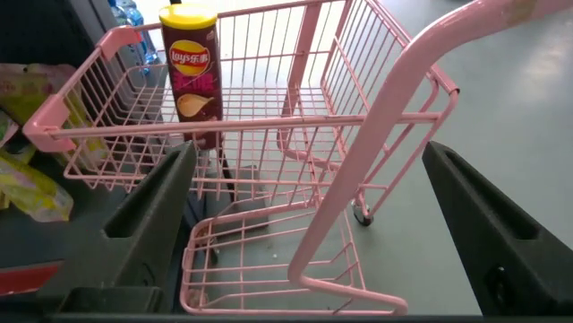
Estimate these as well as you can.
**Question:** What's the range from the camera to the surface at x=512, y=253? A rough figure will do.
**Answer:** Approx. 7 cm

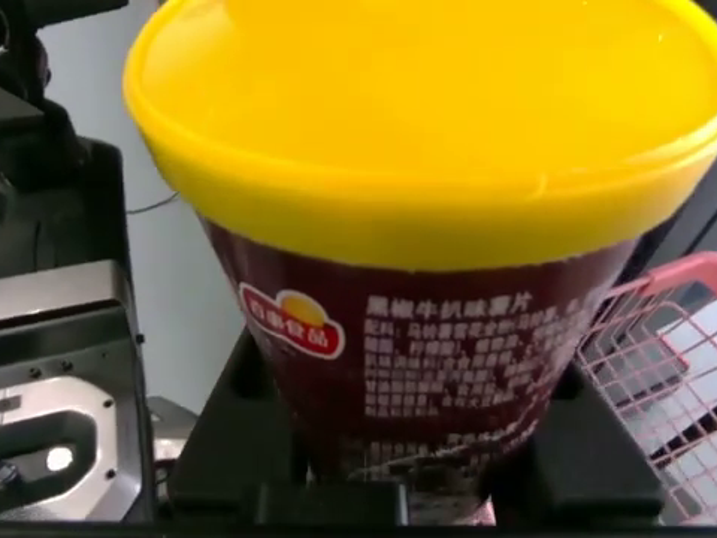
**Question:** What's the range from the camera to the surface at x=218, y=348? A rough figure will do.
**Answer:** Approx. 108 cm

